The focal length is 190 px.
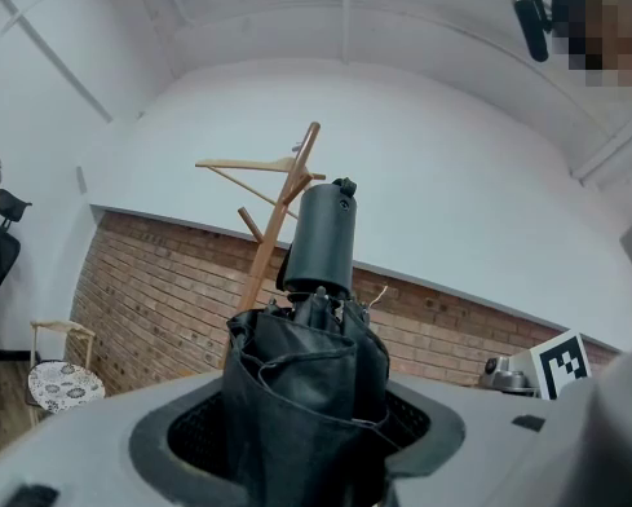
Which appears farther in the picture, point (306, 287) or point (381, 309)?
point (381, 309)

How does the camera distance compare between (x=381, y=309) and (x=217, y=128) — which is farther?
(x=217, y=128)

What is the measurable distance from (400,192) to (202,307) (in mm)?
1050

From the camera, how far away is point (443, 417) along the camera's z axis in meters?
0.050

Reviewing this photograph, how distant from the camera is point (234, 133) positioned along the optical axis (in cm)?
99.7

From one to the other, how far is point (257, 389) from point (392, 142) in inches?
44.15

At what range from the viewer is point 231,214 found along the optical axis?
81.9cm

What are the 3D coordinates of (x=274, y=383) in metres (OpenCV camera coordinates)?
(-0.015, 0.048, 0.061)

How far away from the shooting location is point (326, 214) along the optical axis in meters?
0.104

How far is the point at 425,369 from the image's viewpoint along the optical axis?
0.710 meters

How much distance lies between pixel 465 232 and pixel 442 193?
201mm

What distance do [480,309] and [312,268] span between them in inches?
42.88

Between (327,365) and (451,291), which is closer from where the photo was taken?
(327,365)

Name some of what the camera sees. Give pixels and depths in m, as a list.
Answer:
- umbrella [310, 399]: 0.059 m

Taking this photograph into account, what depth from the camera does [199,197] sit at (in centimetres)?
86.4

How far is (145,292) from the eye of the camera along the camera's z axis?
0.852 metres

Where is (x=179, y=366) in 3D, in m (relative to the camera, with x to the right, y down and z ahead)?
(-0.667, 0.545, 0.724)

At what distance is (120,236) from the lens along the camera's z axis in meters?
0.994
